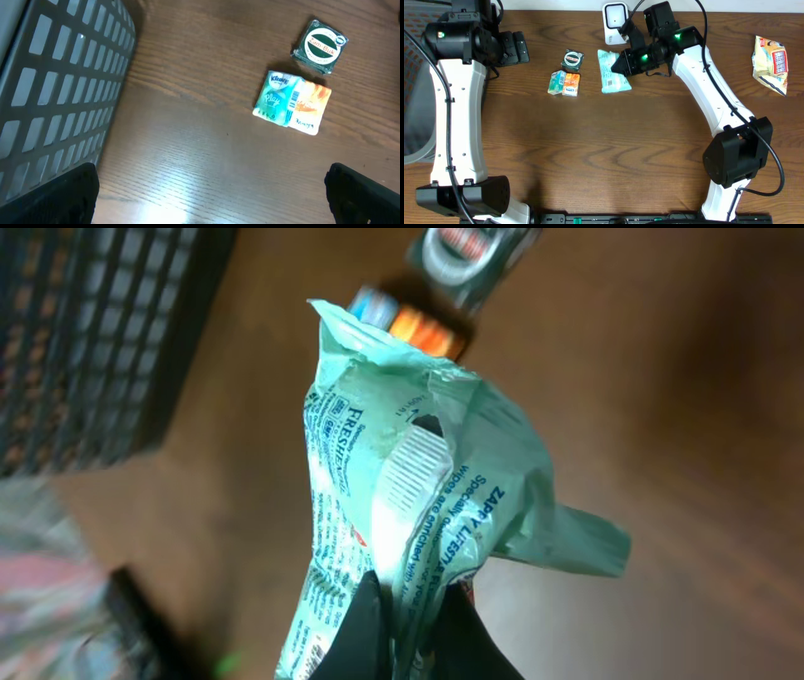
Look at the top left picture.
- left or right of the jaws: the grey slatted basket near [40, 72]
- left
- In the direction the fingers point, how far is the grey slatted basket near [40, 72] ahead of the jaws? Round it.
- 3 in
